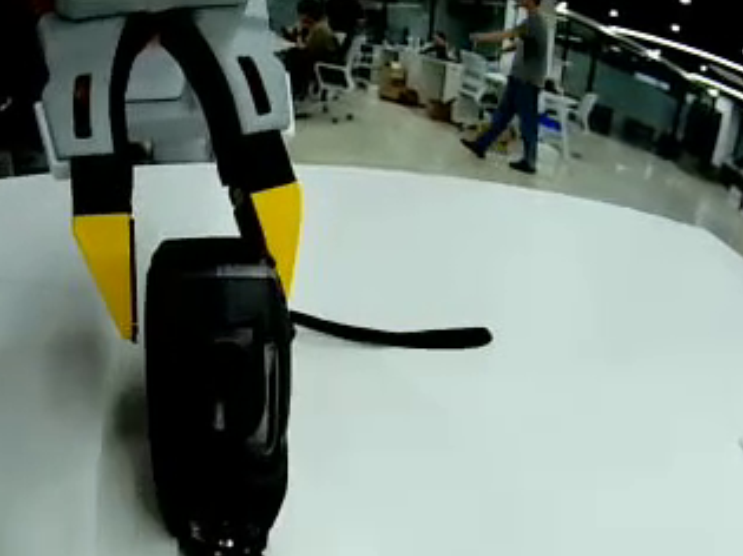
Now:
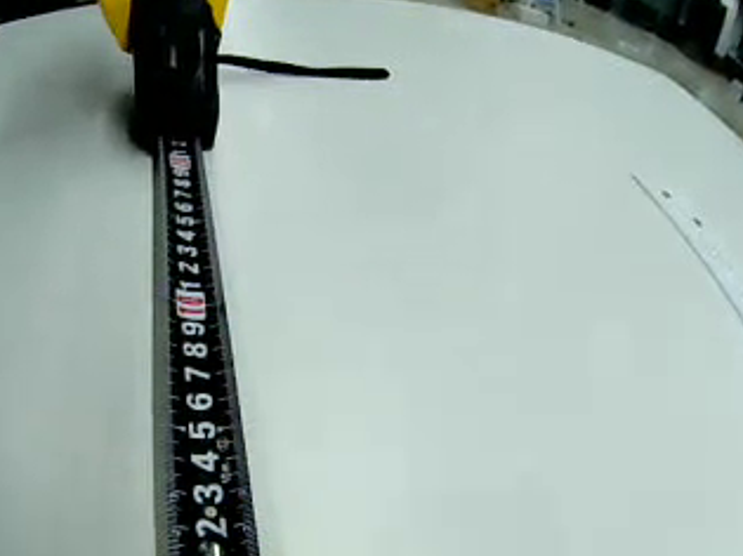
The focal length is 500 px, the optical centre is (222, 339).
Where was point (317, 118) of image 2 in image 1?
[409, 444]
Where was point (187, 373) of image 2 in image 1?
out of view
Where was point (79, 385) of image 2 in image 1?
out of view
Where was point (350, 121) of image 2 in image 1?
[452, 444]
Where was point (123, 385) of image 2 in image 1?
out of view
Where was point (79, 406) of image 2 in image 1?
out of view
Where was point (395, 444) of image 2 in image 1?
out of view
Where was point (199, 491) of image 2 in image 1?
out of view
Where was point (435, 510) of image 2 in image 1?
out of view
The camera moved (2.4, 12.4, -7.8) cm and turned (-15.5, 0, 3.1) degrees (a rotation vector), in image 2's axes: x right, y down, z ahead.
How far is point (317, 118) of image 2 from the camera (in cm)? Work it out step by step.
In image 1: (409, 444)
Lens distortion: too large to triangulate
Depth: about 28.9 cm
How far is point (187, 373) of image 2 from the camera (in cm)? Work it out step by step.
In image 1: out of view, so can't triangulate
Depth: about 15.7 cm
